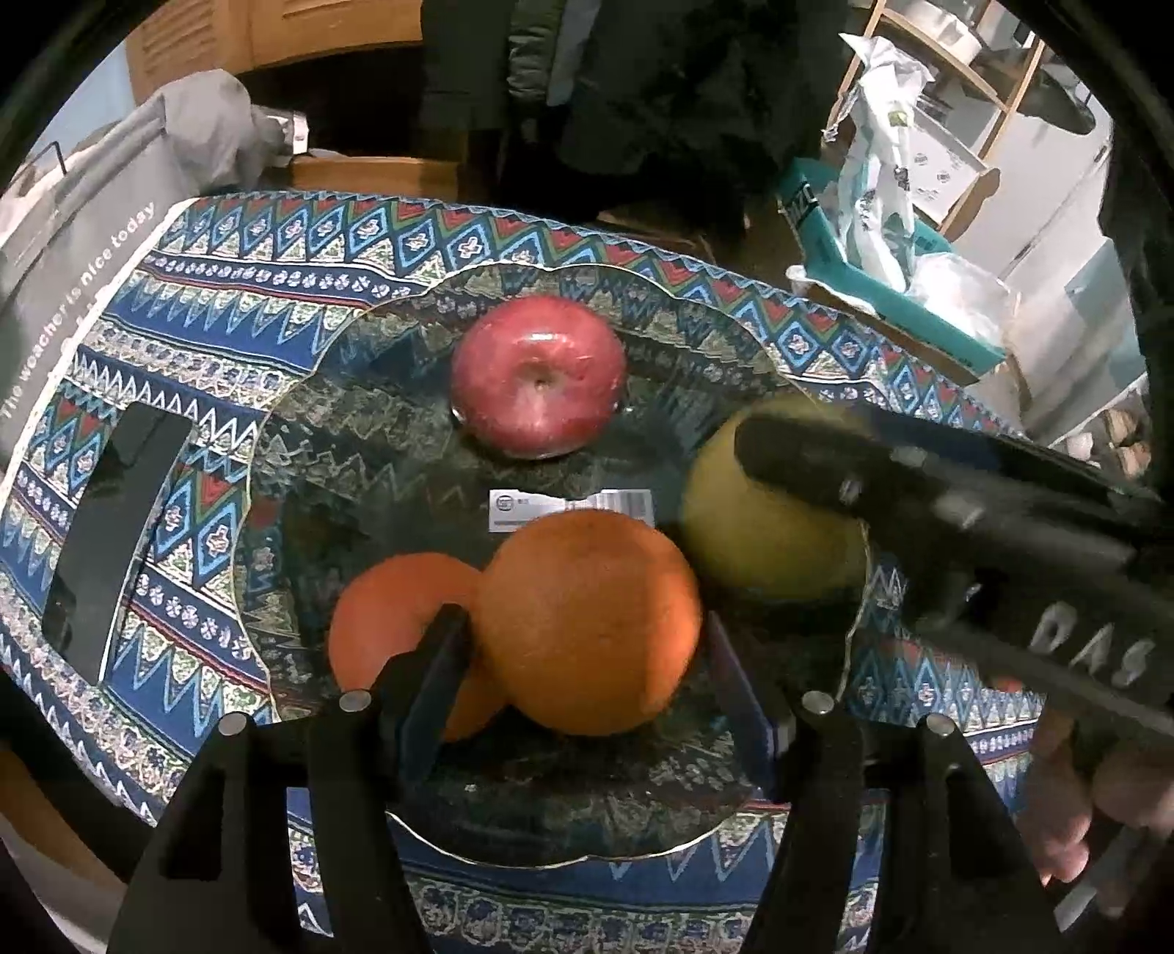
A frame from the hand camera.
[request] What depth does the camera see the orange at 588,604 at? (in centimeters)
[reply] 9.4 centimeters
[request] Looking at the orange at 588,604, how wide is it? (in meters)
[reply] 0.052 meters
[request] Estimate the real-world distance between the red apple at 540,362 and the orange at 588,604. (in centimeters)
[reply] 10.3 centimeters
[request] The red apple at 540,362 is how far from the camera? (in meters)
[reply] 0.164 meters
